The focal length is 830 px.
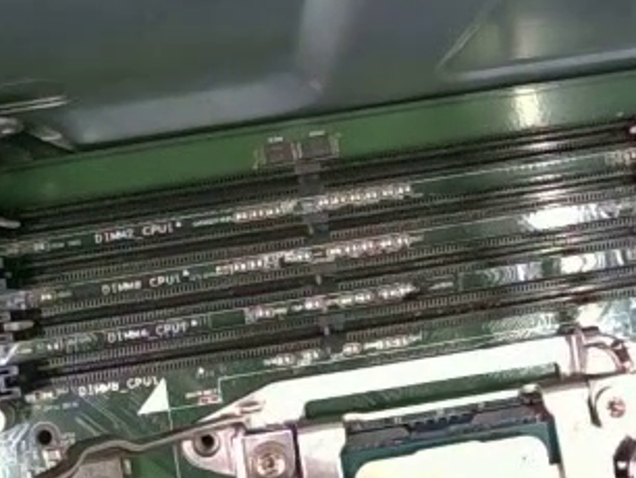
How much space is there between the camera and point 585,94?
0.175 metres

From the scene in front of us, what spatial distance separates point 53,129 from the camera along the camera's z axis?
16.3 centimetres

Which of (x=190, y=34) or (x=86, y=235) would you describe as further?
(x=86, y=235)

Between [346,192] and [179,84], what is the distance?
0.135 ft

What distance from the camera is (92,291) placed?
0.164m

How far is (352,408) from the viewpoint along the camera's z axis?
0.168m

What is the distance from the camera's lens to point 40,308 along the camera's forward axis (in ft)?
0.531

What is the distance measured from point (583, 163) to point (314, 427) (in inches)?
3.03

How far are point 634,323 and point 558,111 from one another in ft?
0.153

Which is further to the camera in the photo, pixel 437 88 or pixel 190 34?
pixel 437 88

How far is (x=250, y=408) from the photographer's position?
0.542ft

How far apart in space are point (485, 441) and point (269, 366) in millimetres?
45

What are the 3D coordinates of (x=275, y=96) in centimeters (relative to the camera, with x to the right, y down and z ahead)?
(-0.9, -2.8, 16.4)

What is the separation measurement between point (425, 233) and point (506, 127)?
0.028 meters

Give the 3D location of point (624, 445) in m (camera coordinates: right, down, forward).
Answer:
(0.060, 0.041, 0.167)

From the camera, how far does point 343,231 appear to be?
0.170 metres

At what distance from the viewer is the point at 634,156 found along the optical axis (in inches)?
6.82

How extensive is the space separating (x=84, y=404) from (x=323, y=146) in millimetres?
72

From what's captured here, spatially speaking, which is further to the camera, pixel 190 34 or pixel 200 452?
pixel 200 452

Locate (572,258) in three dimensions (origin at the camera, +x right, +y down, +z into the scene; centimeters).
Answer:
(5.2, 0.4, 17.3)

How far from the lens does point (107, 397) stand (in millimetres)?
165
